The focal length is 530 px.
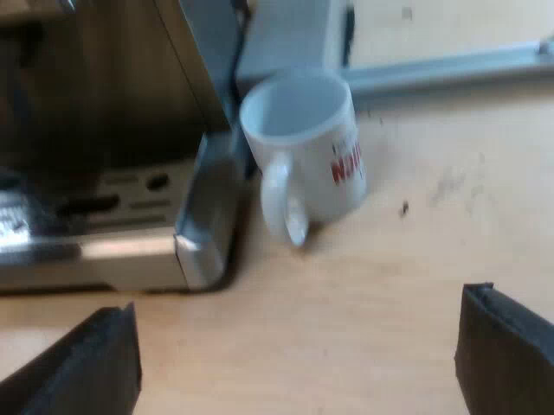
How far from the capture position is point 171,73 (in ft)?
1.315

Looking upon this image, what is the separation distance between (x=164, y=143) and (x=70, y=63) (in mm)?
92

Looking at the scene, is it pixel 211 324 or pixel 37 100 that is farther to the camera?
pixel 37 100

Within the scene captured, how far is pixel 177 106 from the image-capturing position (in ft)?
1.390

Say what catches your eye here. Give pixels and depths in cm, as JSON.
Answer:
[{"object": "mug", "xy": [303, 147], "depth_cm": 34.2}]

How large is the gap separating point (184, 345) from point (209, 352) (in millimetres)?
21

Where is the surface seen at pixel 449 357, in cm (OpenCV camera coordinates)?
(9.9, 8.4, 31.8)

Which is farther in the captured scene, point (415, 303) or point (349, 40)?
point (349, 40)

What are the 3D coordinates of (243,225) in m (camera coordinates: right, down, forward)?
(-0.033, 0.007, 0.430)

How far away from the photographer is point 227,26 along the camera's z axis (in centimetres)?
44.8

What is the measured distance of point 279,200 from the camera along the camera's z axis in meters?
0.338

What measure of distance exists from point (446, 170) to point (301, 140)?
5.54 inches

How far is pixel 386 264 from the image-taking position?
372mm

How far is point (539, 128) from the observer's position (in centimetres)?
42.1

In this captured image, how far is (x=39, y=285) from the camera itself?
0.421 metres

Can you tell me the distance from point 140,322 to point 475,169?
279mm

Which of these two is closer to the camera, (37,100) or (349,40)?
(37,100)

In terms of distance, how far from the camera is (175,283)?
0.385 metres
